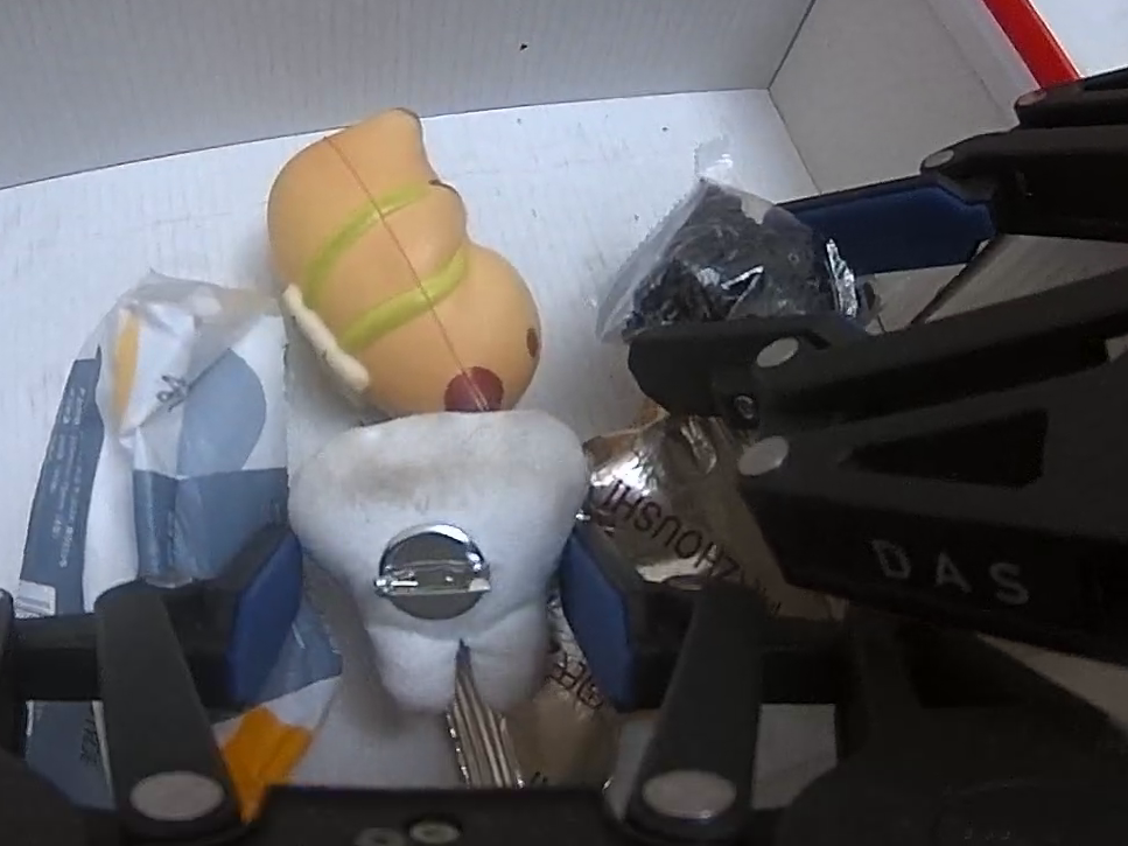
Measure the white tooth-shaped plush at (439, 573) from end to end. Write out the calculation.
Physical size ≈ 5.2 cm
Edges: (437, 414), (442, 709)
Size in pixels = √((442 - 437)² + (709 - 414)²) = 295 px
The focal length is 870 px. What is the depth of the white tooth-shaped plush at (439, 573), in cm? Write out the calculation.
Depth = focal length · physical size / size in pixels = 870 · 5.2 / 295 = 15.3 cm
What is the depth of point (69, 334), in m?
0.214
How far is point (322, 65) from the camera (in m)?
0.226
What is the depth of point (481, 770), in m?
0.167
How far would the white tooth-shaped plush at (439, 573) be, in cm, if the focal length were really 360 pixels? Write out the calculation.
Depth = focal length · physical size / size in pixels = 360 · 5.2 / 295 = 6.3 cm
